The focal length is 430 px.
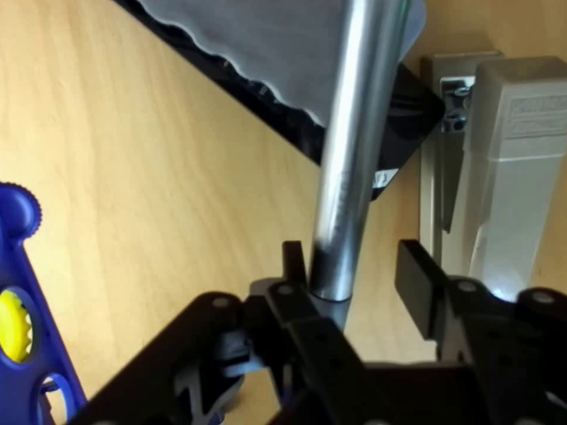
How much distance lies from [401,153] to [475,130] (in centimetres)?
2.9

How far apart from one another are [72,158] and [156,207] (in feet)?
0.14

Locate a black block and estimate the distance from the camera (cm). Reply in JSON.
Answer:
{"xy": [260, 47], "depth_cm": 15.6}

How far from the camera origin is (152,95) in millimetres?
197

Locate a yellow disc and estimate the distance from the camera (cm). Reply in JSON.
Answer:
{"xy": [13, 324], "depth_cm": 14.9}

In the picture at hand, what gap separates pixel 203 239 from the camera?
0.21 metres

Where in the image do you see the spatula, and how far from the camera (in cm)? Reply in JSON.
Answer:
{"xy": [352, 172], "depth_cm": 14.3}

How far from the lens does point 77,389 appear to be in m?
0.17

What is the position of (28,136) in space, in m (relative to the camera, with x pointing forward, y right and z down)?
(0.193, -0.115, -0.035)

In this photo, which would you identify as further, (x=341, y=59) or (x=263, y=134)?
(x=263, y=134)

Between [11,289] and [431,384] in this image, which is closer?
[431,384]

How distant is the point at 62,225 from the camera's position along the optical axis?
8.01 inches

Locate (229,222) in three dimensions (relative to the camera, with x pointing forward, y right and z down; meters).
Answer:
(0.213, -0.027, 0.005)

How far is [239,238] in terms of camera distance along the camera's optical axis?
0.21m

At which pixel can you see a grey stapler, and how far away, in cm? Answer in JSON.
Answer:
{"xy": [520, 172], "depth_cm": 16.7}

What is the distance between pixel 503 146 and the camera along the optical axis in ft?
0.53

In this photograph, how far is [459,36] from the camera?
0.21 m

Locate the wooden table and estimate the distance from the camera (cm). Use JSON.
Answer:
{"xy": [159, 195], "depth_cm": 20.6}

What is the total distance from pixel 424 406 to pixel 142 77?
173 mm

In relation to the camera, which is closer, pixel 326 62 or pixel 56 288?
pixel 326 62

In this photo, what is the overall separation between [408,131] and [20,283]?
0.16 metres

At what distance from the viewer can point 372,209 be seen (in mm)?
220
